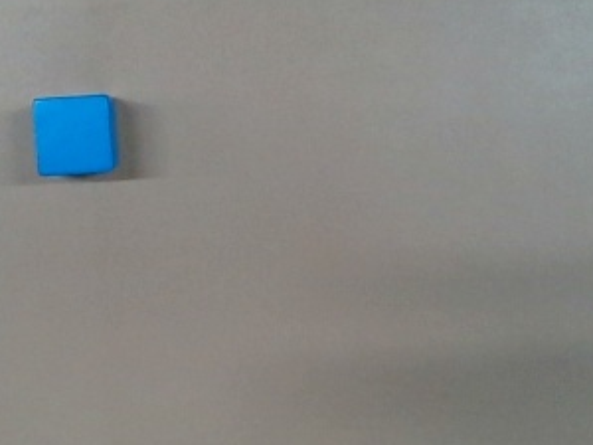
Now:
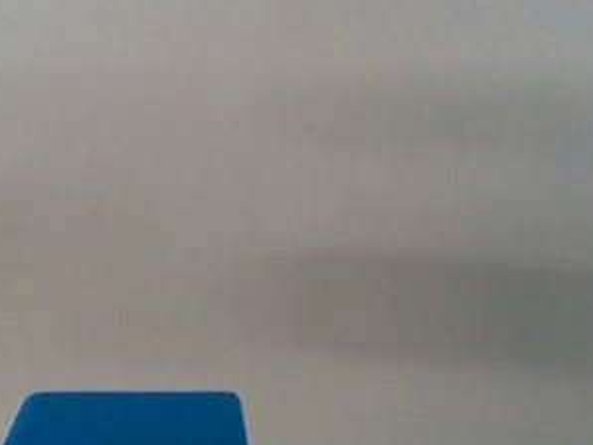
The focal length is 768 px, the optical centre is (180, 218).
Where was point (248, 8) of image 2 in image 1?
[64, 32]
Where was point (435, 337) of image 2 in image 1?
[243, 263]
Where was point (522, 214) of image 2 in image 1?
[286, 157]
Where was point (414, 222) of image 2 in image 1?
[209, 174]
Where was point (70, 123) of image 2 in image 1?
out of view
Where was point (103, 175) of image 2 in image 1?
out of view
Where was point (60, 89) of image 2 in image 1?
out of view
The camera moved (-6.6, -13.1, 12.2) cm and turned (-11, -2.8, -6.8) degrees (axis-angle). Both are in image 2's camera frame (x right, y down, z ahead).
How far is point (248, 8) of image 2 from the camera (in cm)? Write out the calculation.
In image 1: (64, 32)
Lens distortion: small
With the camera's turn undone = (64, 32) rotated by (11, 2.8, 6.8) degrees = (129, -143)
Disparity in y = -143 - 8 = -151 px
Pixels from centre = -143 - 218 = -361 px
Depth = (focal length · move down - pixels from centre · move ahead) / disparity = (768 · (-13.1) - (-361) · 12.2) / (-151) = (-10060.8 - (-4404.2)) / (-151) = -5656.6 / (-151) = 37.5 cm
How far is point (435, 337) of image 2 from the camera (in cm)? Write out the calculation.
In image 1: (243, 263)
Lens distortion: small
With the camera's turn undone = (243, 263) rotated by (11, 2.8, 6.8) degrees = (284, 125)
Disparity in y = 125 - 337 = -212 px
Pixels from centre = 125 - 218 = -93 px
Depth = (focal length · move down - pixels from centre · move ahead) / disparity = (768 · (-13.1) - (-93) · 12.2) / (-212) = (-10060.8 - (-1134.6)) / (-212) = -8926.2 / (-212) = 42.1 cm
